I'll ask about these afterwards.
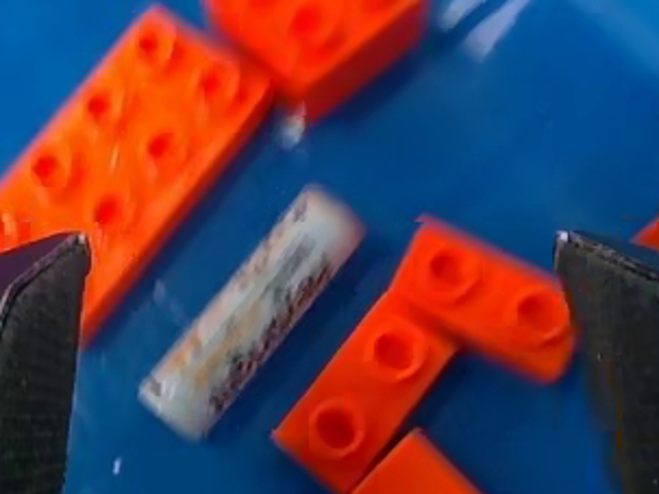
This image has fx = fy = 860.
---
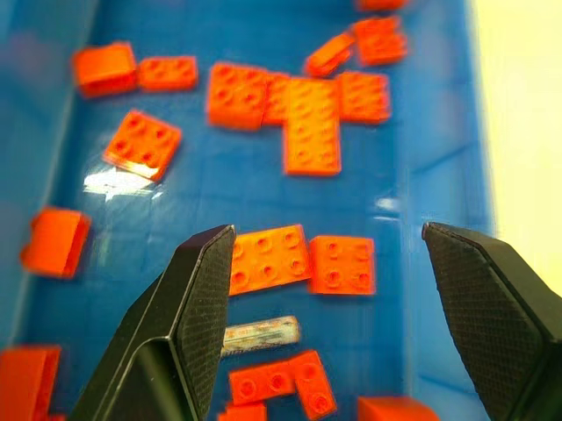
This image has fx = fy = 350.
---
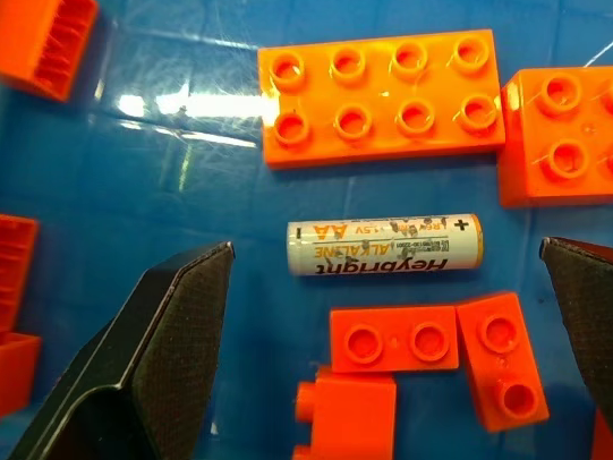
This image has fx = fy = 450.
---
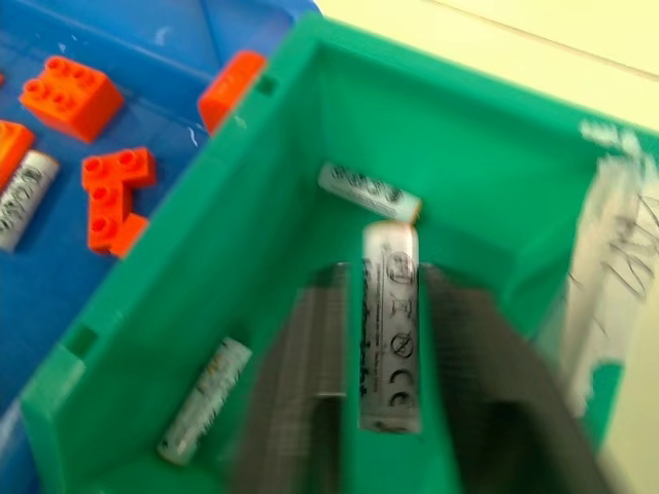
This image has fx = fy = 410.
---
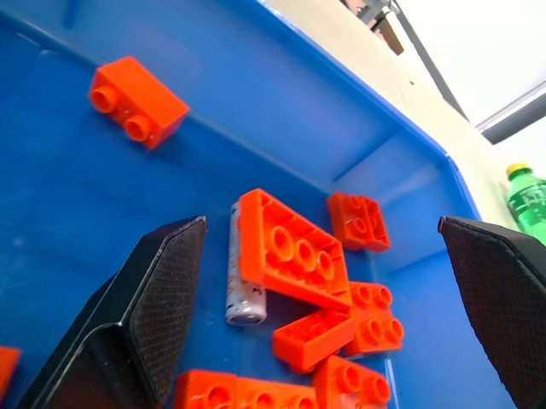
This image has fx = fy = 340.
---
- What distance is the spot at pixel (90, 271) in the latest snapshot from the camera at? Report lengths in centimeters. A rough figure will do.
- Its depth is about 10 cm.
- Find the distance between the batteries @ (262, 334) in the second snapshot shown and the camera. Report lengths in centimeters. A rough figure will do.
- It's about 17 cm away.
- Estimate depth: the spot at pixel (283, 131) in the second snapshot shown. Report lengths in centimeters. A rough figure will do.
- Looks like 21 cm.
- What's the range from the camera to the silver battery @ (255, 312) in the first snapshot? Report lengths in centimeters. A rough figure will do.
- I'd say 15 cm.
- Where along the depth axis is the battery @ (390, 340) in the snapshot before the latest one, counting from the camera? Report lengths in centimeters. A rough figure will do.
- That's 9 cm.
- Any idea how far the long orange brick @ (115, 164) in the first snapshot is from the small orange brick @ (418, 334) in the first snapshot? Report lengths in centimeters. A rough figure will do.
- Straight line: 6 cm.
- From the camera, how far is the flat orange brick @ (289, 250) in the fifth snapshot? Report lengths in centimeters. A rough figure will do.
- I'd say 13 cm.
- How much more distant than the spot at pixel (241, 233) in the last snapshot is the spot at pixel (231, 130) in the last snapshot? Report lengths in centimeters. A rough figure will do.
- By about 4 cm.
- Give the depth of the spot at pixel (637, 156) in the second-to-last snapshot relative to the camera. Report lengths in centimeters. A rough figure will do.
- Its depth is about 11 cm.
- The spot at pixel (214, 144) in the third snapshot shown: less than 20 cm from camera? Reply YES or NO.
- YES
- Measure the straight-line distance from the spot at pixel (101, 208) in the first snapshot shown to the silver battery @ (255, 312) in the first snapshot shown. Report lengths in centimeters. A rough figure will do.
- That's roughly 3 cm.
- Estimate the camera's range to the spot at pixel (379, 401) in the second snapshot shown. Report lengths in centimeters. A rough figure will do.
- Maybe 17 cm.
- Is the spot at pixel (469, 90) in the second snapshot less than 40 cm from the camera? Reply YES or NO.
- YES
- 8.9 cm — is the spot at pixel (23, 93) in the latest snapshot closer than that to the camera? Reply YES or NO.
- NO
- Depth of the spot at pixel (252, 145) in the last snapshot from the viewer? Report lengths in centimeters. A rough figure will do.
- It's about 18 cm away.
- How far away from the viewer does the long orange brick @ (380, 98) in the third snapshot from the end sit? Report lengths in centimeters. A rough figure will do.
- Maybe 11 cm.
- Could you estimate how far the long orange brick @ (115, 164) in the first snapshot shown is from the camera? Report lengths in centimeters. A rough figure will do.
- Estimated at 16 cm.
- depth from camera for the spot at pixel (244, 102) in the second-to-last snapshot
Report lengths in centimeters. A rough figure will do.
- Somewhere near 13 cm.
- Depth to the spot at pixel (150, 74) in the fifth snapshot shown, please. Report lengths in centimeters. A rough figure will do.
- The camera is 15 cm from the spot at pixel (150, 74) in the fifth snapshot shown.
